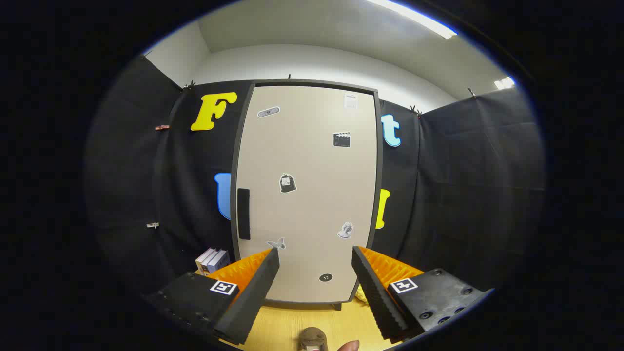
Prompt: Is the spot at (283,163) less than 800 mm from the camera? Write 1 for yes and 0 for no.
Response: 1

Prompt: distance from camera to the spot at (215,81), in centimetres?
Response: 82.2 cm

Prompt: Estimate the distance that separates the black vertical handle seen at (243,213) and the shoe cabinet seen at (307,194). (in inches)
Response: 6.9 in

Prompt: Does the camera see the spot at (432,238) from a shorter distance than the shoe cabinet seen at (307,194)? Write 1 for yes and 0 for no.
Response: 0

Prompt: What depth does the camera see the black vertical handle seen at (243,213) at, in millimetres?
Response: 373 mm

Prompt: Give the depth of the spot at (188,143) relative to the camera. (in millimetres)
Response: 730 mm

